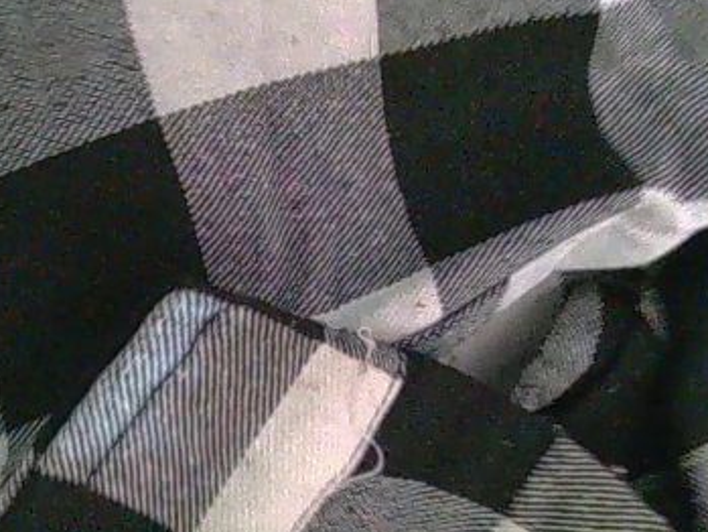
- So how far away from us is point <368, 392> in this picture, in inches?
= 4.8
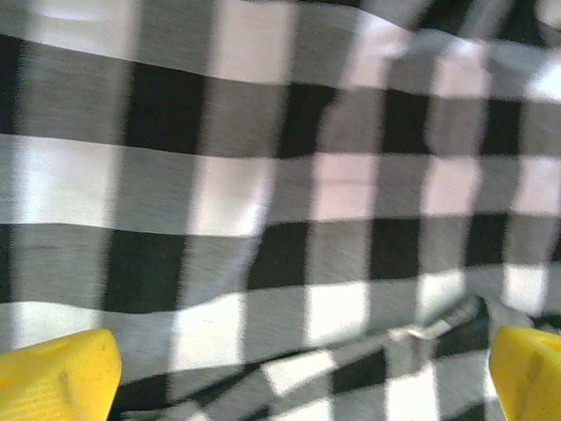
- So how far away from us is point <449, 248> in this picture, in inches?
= 10.2
